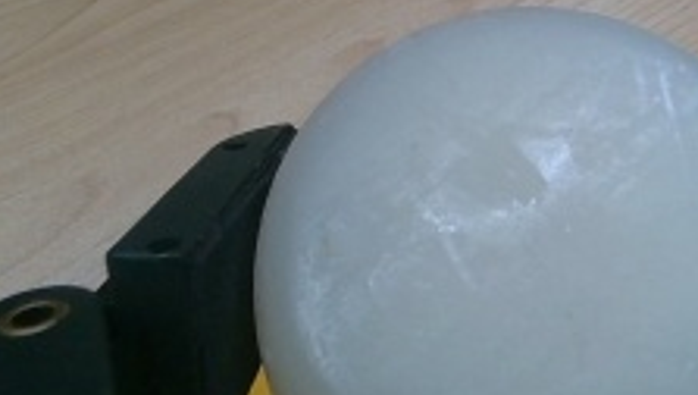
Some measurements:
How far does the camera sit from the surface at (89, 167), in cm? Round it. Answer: 21 cm
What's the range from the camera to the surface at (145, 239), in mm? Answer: 74 mm
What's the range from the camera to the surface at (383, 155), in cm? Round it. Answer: 7 cm
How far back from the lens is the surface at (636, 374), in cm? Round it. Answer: 6 cm
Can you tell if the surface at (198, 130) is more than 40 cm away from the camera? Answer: no
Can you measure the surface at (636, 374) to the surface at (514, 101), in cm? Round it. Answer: 3 cm
